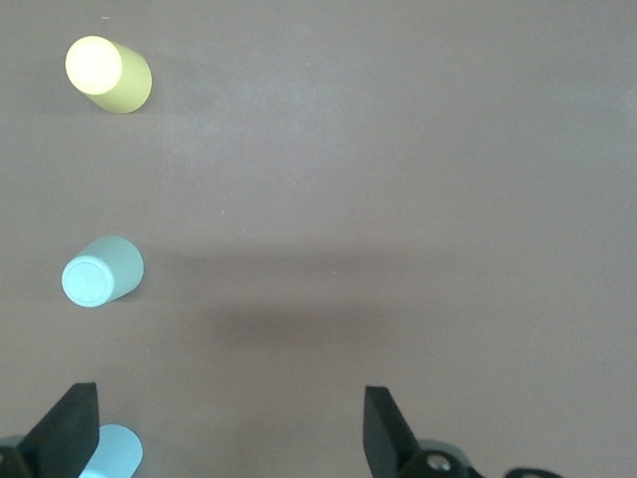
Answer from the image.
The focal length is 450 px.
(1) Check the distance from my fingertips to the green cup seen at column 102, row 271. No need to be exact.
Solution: 351 mm.
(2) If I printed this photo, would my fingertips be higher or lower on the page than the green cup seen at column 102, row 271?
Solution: The fingertips are lower in the photo.
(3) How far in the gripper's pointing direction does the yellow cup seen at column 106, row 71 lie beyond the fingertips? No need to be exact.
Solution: The yellow cup seen at column 106, row 71 is 309 mm ahead.
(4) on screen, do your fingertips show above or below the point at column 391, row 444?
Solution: The fingertips appear above the point at column 391, row 444 in the image.
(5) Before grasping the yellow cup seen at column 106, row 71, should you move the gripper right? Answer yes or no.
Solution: No.
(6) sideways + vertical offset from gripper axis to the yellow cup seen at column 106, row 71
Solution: Move the gripper 144 mm left and 185 mm up.
